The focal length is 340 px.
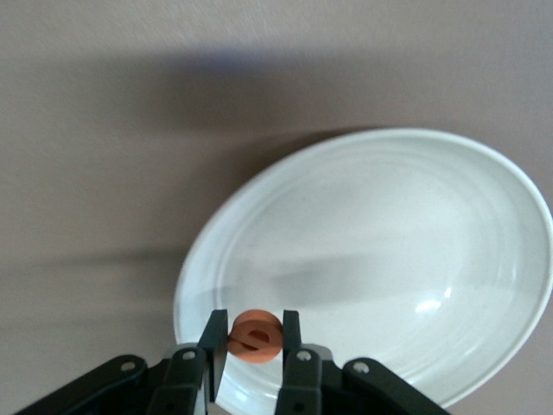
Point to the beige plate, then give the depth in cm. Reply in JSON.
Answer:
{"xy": [389, 225], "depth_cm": 17.5}

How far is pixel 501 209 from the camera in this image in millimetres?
165

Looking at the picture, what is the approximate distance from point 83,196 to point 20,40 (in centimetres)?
6.7

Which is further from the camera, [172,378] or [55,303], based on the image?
[55,303]

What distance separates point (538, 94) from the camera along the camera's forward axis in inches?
6.23

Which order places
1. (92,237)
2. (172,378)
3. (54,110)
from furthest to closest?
(92,237), (54,110), (172,378)

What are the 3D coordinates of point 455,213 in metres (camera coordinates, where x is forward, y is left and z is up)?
(0.173, -0.092, -0.002)

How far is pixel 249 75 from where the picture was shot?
5.64 inches

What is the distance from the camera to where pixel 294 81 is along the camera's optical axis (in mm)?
146

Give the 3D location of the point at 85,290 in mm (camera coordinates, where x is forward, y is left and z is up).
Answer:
(180, 105, -44)

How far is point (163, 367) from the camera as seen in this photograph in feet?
0.391

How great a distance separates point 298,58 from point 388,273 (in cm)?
12.3

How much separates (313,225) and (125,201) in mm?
93

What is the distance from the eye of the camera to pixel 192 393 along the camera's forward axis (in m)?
0.092

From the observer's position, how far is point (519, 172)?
14.9cm

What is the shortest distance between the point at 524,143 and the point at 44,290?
263mm

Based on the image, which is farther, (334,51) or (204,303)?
(204,303)

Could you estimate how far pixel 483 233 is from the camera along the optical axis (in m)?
0.178
